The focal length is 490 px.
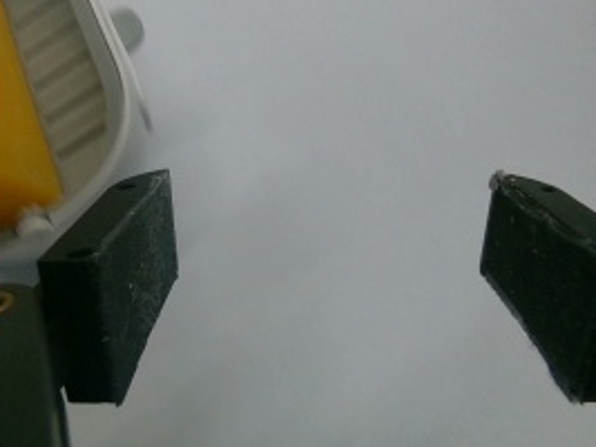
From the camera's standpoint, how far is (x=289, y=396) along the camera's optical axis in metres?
0.181

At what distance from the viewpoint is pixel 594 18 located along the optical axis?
333mm

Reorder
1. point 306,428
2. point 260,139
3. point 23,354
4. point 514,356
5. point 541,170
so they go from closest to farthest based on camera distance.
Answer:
1. point 23,354
2. point 306,428
3. point 514,356
4. point 260,139
5. point 541,170

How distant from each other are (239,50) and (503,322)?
0.616 feet

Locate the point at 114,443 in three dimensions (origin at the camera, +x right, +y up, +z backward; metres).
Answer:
(-0.061, -0.074, -0.163)

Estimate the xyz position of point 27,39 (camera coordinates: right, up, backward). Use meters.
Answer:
(-0.108, 0.074, -0.191)

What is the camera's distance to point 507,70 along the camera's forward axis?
0.291 m

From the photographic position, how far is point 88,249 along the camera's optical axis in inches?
3.02

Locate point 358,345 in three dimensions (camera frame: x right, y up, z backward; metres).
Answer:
(0.024, -0.049, -0.195)

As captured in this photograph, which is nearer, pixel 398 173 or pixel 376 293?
pixel 376 293

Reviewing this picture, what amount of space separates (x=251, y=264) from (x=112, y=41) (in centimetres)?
10.4

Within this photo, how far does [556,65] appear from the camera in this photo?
0.302 m

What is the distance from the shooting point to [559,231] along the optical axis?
3.31 inches

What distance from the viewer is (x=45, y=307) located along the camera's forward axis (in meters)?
0.075

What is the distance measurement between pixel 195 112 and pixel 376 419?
157 millimetres

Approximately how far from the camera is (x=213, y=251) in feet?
0.661

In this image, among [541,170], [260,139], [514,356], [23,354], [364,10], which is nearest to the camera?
[23,354]

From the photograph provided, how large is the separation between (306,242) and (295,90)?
3.43 inches

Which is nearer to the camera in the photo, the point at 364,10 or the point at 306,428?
the point at 306,428

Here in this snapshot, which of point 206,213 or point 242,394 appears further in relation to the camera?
point 206,213

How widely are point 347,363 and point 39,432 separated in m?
0.150

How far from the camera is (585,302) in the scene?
0.254 ft

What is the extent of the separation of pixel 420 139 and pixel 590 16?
19.0cm
